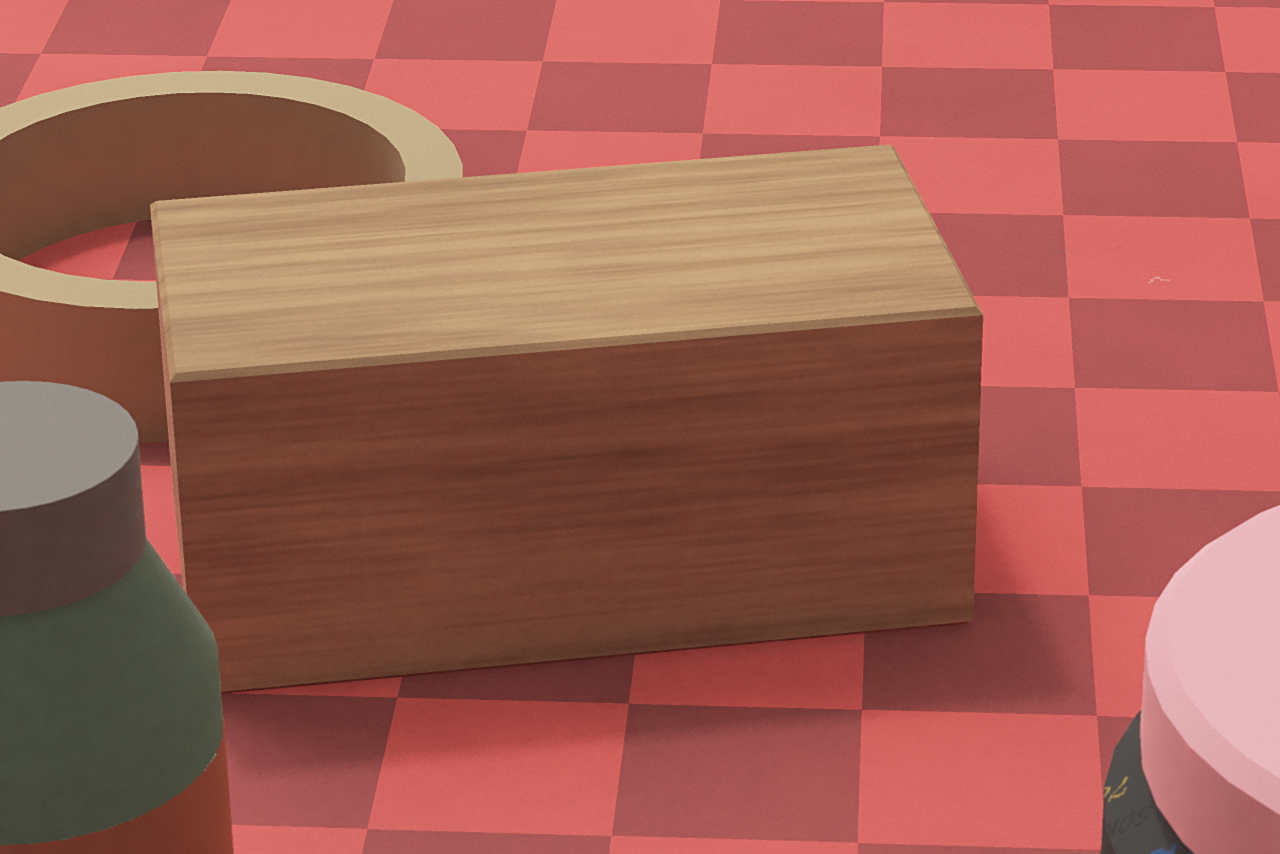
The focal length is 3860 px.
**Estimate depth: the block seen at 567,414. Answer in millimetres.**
about 541 mm

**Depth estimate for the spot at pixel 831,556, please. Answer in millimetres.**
about 558 mm

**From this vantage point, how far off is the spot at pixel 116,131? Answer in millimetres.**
about 685 mm

